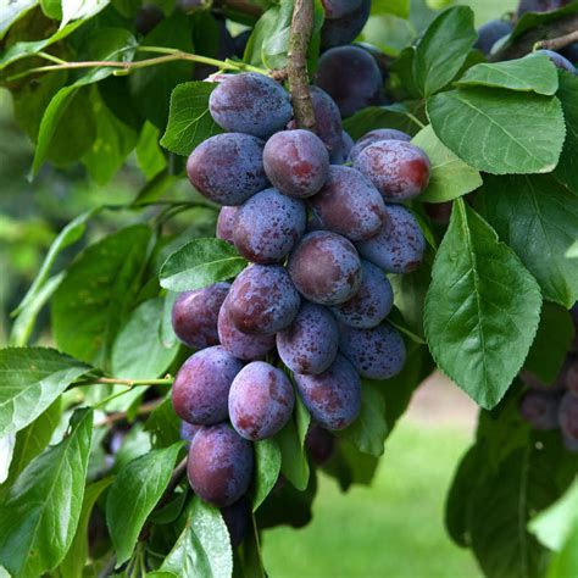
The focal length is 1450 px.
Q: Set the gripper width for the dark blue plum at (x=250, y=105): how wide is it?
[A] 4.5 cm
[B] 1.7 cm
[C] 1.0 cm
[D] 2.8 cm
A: D
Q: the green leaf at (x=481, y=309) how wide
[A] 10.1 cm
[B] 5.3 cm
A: B
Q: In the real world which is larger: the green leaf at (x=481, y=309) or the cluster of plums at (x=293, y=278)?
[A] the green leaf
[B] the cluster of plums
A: B
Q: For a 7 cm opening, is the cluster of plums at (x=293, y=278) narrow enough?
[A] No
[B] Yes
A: A
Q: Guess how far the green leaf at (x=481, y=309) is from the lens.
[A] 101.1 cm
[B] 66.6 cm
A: B
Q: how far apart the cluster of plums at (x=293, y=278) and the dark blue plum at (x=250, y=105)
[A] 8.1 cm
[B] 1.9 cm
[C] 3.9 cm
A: A
